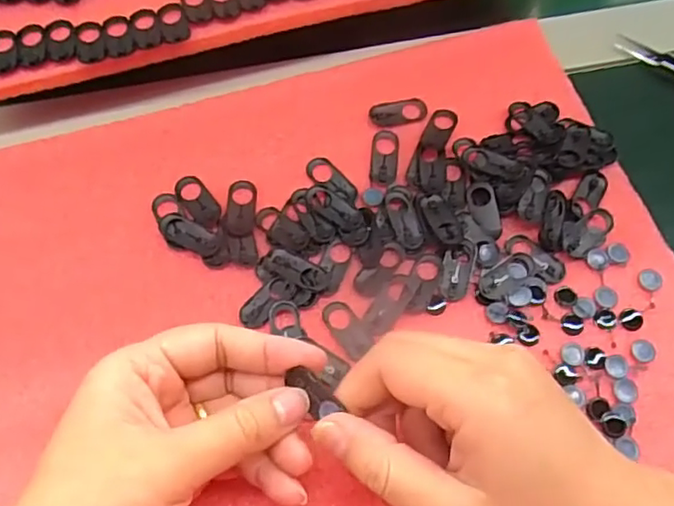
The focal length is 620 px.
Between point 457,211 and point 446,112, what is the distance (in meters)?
0.061

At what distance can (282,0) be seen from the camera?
1.074 ft

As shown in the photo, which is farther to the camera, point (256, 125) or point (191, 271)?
point (256, 125)

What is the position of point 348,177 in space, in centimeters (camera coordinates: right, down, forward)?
(0.6, -3.9, 32.2)

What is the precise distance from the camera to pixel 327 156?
1.070 ft

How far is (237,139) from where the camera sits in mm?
328

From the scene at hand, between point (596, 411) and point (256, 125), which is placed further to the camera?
point (256, 125)

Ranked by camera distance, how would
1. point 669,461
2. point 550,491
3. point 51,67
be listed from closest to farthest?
point 550,491 → point 669,461 → point 51,67

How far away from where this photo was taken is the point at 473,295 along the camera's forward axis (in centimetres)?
29.8

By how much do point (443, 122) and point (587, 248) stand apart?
0.327 ft

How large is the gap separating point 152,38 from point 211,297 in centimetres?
13.5

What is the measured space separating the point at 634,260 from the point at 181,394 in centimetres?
22.6

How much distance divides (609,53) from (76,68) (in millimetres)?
302

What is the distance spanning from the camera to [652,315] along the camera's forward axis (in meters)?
0.297

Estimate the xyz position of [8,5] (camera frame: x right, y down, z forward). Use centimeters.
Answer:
(-17.5, -13.2, 33.0)

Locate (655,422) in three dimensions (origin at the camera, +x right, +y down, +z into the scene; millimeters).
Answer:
(143, 76, 277)

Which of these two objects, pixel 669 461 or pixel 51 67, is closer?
pixel 669 461

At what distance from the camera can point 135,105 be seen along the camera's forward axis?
13.52 inches

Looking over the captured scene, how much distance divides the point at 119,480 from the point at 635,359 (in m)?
0.229

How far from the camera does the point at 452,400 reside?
0.683 feet

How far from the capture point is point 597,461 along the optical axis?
0.213 m

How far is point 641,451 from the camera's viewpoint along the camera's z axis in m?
0.271

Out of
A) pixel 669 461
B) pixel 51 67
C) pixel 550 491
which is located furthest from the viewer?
pixel 51 67
